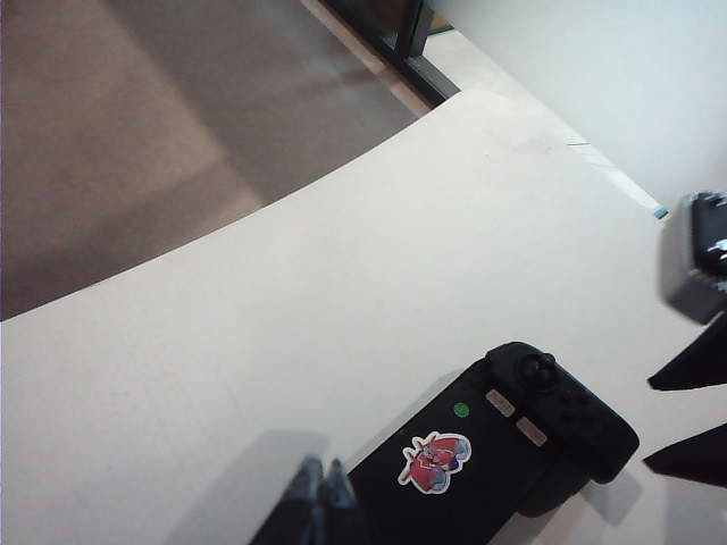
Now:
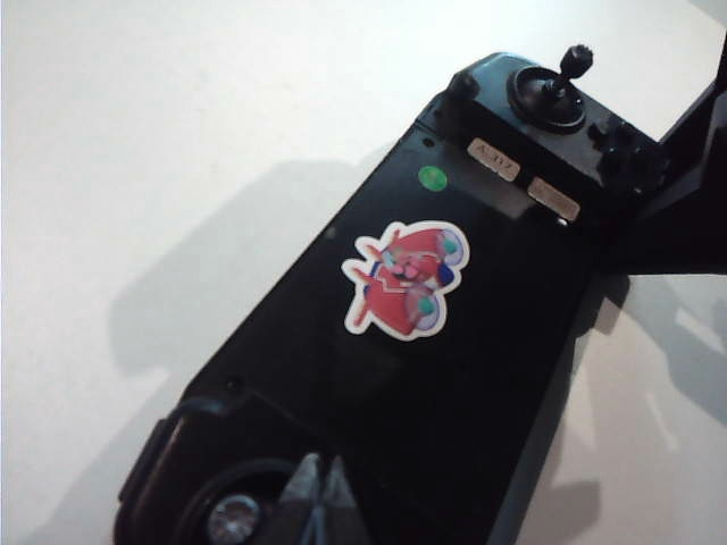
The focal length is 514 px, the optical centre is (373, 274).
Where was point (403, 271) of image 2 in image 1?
[432, 458]
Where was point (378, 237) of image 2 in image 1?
[424, 438]
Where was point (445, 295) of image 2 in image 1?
[451, 475]
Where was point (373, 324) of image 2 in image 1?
[411, 482]
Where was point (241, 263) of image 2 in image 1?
[361, 431]
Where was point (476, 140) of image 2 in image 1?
[492, 390]
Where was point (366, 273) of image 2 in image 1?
[413, 455]
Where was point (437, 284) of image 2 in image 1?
[448, 468]
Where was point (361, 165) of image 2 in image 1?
[434, 386]
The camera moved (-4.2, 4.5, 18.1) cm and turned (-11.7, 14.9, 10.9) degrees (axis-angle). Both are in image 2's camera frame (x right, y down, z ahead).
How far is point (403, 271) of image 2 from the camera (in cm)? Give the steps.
Same point in image 1: (432, 458)
Lens distortion: small
With the camera's turn undone = (432, 458) rotated by (11.7, -14.9, -10.9) degrees = (321, 345)
Shift in x = 321 − 403 = -82 px
Pixels from centre = 321 − 373 = -52 px
Depth = (focal length × move right − pixels from centre × move ahead) ÷ shift = (514 × (-4.2) − (-52) × 18.1) ÷ (-82) = (-2158.8 − (-941.2)) ÷ (-82) = -1217.6 ÷ (-82) = 14.8 cm
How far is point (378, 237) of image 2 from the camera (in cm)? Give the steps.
Same point in image 1: (424, 438)
Lens distortion: small
With the camera's turn undone = (424, 438) rotated by (11.7, -14.9, -10.9) degrees = (310, 329)
Shift in y = 329 − 237 = 92 px
Pixels from centre = 329 − 274 = 55 px
Depth = (focal length × move down − pixels from centre × move ahead) ÷ shift = (514 × 4.5 − 55 × 18.1) ÷ 92 = (2313 − 995.5) ÷ 92 = 1317.5 ÷ 92 = 14.3 cm
